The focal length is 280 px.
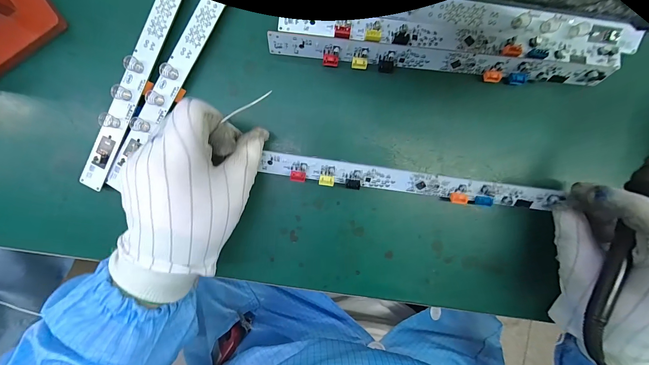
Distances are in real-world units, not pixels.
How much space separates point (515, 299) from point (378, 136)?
19.7 cm

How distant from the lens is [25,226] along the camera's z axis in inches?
9.59

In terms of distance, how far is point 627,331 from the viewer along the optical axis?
204 millimetres

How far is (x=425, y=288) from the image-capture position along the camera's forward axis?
260 millimetres

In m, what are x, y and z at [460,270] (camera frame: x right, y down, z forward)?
(0.126, 0.081, 0.261)

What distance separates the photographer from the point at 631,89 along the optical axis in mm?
249

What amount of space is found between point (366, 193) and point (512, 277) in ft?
0.516

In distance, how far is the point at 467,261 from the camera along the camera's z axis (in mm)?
261

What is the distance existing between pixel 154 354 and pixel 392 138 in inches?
9.83

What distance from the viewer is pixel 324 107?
250mm

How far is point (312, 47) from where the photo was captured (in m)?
0.235

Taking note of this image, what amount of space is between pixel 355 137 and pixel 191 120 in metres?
0.136

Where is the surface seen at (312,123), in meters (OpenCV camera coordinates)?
(-0.011, -0.053, 0.251)

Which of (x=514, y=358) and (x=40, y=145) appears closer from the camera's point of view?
(x=40, y=145)

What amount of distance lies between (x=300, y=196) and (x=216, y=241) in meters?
0.083

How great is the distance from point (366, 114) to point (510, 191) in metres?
0.141

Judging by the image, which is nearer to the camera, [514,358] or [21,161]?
[21,161]

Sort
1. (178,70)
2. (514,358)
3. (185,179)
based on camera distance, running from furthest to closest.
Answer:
(514,358)
(178,70)
(185,179)

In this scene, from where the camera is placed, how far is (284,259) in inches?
10.04

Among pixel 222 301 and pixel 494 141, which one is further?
pixel 222 301

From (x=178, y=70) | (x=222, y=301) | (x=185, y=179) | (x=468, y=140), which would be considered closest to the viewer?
(x=185, y=179)

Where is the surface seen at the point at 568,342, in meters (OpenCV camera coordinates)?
(0.220, 0.144, 0.254)

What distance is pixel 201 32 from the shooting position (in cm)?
23.3
